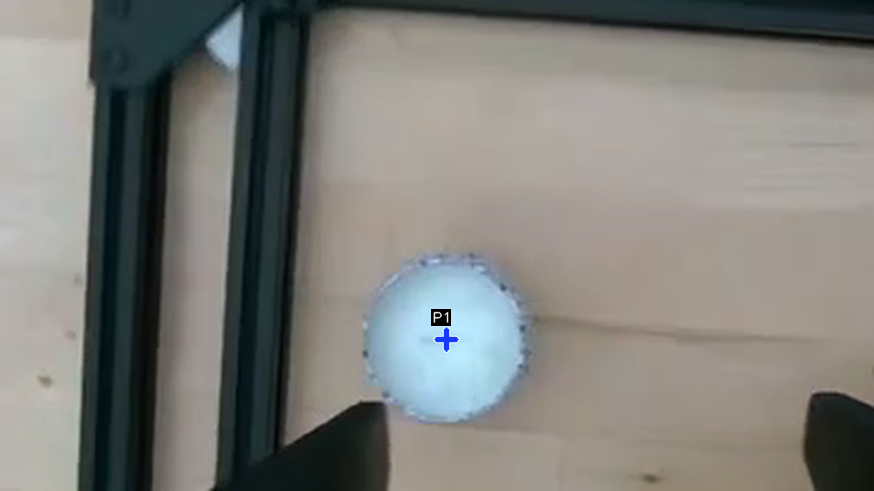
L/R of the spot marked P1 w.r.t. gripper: left
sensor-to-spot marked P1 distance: 25.8 cm
